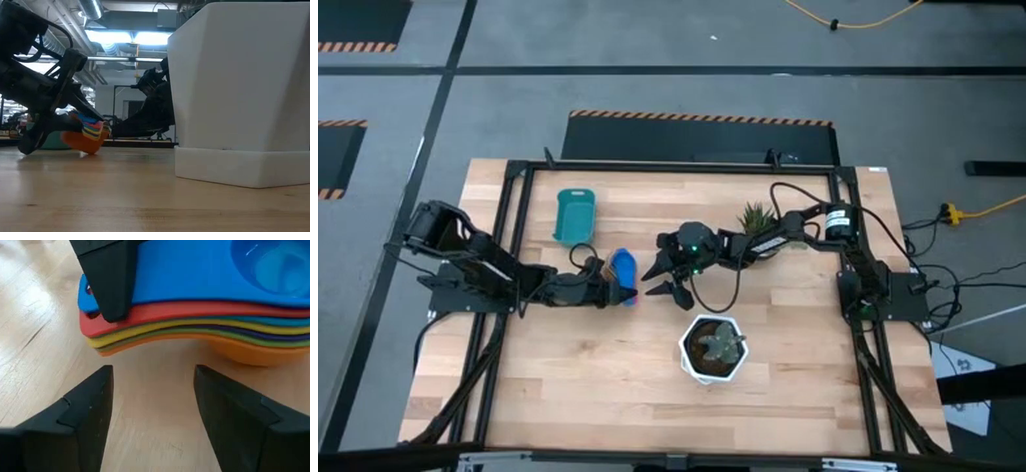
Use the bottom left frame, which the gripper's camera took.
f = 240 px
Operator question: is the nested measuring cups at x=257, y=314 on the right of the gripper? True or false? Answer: True.
